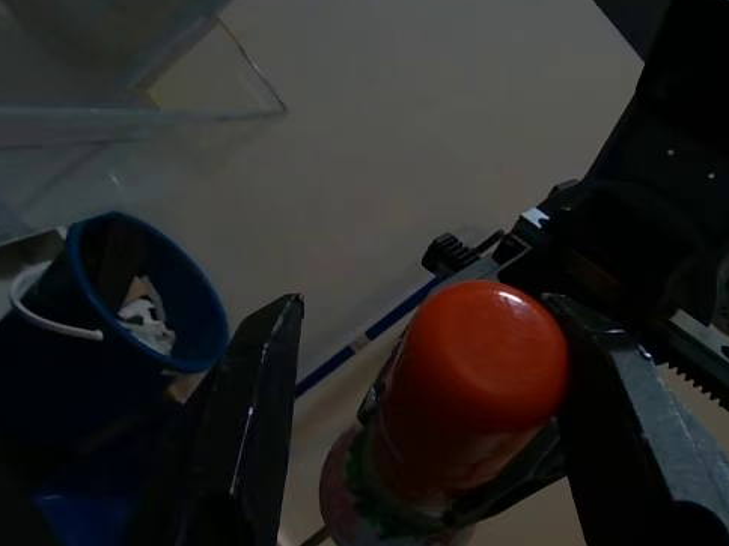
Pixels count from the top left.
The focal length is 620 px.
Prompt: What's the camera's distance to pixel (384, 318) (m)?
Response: The depth is 0.943 meters.

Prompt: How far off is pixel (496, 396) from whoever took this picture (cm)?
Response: The depth is 8.5 centimeters.

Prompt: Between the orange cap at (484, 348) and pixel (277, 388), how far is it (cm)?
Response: It's about 3.0 centimeters.

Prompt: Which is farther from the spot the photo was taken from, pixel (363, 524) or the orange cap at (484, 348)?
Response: Pixel (363, 524) sits farther back.

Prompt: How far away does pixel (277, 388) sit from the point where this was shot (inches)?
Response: Estimated at 3.4 inches.

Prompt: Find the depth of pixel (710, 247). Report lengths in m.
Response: The camera is 0.146 meters from pixel (710, 247).

